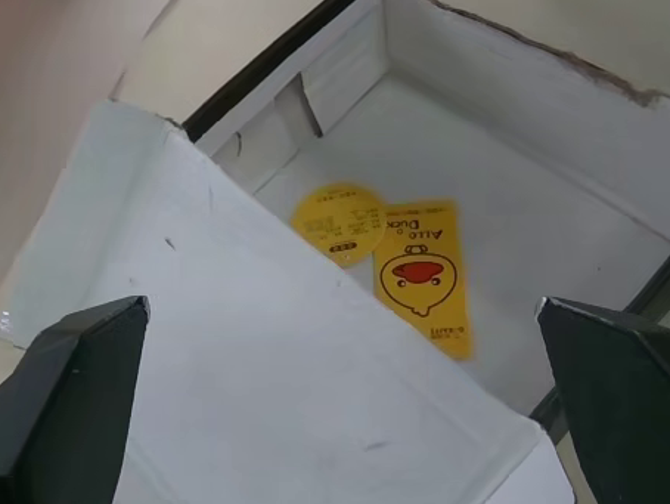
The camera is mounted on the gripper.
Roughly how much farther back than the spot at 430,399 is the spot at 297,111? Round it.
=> That's about 12 centimeters.
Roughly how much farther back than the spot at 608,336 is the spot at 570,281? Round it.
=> That's about 15 centimeters.
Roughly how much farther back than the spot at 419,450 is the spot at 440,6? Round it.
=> That's about 10 centimeters.
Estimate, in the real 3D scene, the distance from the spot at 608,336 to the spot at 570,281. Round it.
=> About 16 centimeters.
